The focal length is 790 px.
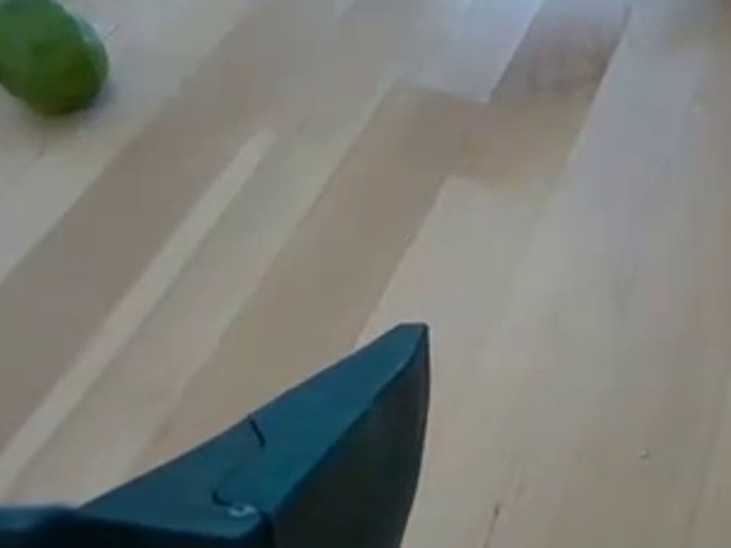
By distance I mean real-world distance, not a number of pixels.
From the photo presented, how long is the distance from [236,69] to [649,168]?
21.2 cm

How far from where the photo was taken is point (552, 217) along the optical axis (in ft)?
1.12

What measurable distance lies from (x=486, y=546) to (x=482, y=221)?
0.14 meters

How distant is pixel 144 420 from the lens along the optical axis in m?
0.31

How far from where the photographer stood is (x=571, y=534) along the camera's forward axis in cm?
26.6

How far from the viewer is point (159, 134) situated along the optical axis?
0.39 metres

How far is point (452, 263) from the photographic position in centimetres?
33.4

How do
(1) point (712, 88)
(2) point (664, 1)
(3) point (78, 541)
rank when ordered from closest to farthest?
(3) point (78, 541) < (1) point (712, 88) < (2) point (664, 1)

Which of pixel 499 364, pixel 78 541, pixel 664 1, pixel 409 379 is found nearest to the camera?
pixel 78 541

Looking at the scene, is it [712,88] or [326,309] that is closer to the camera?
[326,309]

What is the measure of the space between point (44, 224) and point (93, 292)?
0.146 feet

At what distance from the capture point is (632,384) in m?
0.29

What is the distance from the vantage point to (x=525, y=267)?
1.075ft

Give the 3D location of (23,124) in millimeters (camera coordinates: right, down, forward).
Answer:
(-155, -70, 402)

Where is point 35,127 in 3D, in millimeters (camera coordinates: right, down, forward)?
(-149, -69, 401)

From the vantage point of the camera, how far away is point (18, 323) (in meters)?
0.34

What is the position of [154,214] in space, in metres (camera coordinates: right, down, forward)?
(-0.088, -0.026, 0.365)

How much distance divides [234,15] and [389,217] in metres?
0.16

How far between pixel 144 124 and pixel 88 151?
2.7 cm

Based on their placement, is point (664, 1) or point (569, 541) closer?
point (569, 541)

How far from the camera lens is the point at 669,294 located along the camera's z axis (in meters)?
0.31

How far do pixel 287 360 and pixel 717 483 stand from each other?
0.549ft

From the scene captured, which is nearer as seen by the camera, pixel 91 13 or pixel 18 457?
pixel 18 457
